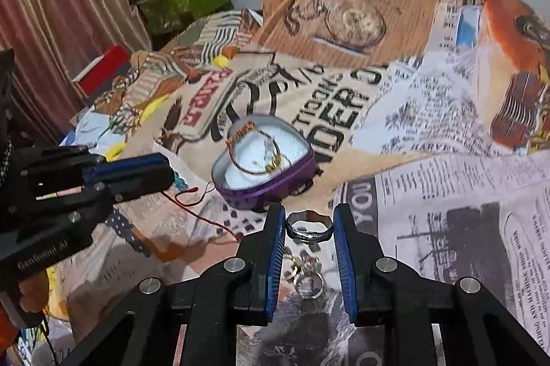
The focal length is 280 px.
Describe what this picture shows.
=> A black gripper holds a silver-coloured ring over a surface covered in printed fabric, with an open purple container holding jewelry behind it and another black gripper at the left.
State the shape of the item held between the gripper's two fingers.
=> It is a round ring shape with an open center.
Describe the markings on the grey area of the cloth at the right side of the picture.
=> It is printed with newspaper-style text in dark lettering.
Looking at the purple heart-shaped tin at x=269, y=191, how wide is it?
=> 10.0 cm or so.
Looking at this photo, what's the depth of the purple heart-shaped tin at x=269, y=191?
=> Approximately 25.0 cm.
